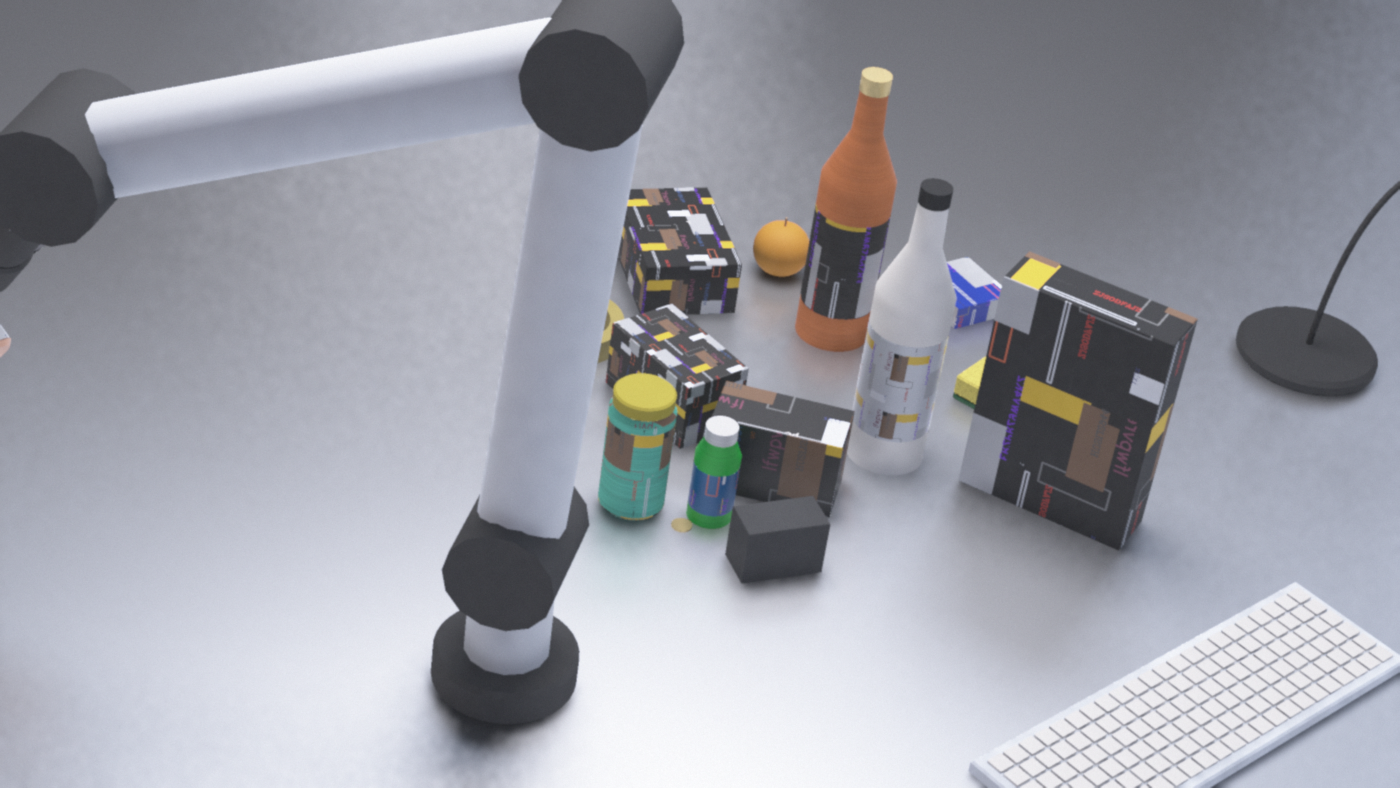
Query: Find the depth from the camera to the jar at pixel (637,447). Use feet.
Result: 7.7
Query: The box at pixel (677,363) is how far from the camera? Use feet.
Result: 8.1
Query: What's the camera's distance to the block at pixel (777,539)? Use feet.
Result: 7.6
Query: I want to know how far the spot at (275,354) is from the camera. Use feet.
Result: 8.3
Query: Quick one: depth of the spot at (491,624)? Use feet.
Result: 6.9
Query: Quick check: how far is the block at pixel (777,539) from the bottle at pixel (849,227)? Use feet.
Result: 1.3
